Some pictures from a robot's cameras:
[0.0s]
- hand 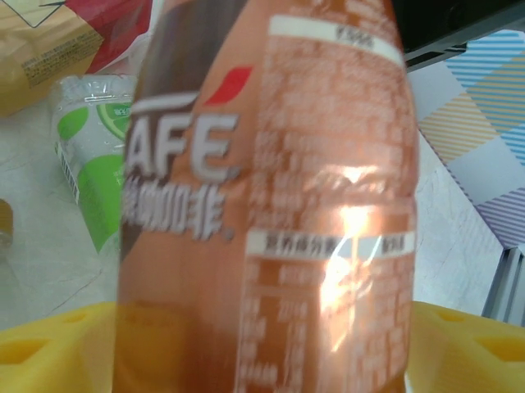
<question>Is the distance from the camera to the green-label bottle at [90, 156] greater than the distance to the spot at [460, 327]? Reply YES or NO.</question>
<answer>YES</answer>
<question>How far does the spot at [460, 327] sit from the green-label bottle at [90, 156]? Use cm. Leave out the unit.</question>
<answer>16.9</answer>
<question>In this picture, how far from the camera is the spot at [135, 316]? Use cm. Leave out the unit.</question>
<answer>6.1</answer>
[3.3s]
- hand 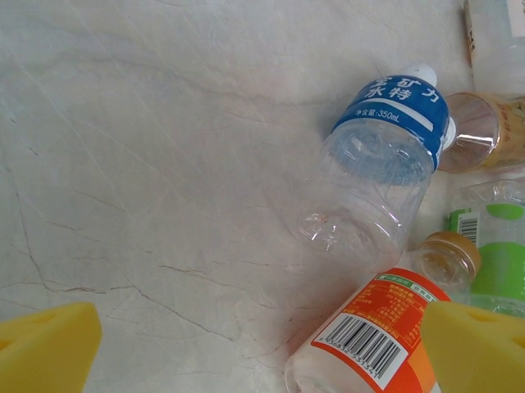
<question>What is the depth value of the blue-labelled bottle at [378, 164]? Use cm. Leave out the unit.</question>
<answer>17.6</answer>
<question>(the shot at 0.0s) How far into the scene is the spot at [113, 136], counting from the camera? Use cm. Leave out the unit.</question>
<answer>17.1</answer>
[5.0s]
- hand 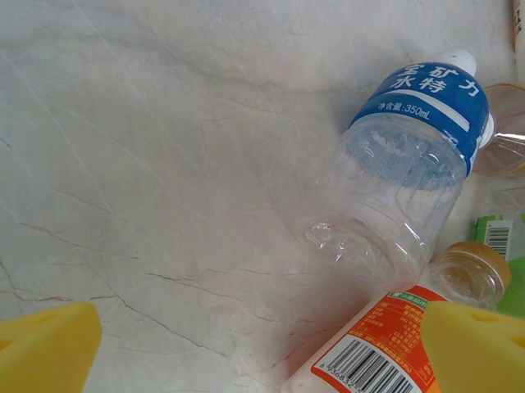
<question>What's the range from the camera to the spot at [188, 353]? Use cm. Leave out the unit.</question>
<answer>14.7</answer>
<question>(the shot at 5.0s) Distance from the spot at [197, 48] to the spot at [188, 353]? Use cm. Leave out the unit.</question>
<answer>15.1</answer>
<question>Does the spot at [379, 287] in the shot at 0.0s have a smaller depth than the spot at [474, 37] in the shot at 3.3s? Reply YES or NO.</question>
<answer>YES</answer>
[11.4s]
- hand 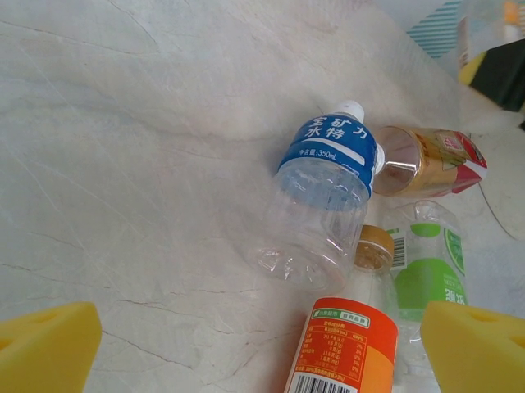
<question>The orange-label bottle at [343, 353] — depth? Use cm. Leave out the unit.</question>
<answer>17.7</answer>
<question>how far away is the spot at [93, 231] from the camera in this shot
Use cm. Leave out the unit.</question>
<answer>16.7</answer>
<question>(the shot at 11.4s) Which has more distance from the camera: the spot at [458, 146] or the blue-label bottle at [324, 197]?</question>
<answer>spot at [458, 146]</answer>
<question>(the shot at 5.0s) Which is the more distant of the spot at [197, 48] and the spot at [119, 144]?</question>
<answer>spot at [197, 48]</answer>
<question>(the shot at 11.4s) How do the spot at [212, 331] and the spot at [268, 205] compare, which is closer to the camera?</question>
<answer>spot at [212, 331]</answer>
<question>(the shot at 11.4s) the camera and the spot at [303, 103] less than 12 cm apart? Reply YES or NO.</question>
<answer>NO</answer>
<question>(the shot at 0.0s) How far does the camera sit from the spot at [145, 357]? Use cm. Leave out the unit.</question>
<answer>5.9</answer>
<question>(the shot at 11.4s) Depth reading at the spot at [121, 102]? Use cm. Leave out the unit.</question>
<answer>19.6</answer>
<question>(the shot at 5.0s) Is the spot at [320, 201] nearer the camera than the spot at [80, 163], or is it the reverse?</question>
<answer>spot at [80, 163]</answer>
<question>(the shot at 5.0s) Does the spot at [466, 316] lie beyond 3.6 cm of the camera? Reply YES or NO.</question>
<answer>YES</answer>
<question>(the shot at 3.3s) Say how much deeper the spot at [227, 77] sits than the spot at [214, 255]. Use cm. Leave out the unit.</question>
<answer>2.7</answer>
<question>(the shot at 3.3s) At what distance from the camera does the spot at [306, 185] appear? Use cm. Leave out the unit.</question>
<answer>19.3</answer>
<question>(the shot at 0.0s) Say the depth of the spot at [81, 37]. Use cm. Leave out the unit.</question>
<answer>19.3</answer>
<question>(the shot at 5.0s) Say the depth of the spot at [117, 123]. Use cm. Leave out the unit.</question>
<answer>14.5</answer>
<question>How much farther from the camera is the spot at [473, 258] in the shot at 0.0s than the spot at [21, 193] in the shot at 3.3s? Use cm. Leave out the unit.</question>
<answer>30.1</answer>
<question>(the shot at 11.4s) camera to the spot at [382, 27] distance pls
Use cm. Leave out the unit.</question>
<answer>45.4</answer>
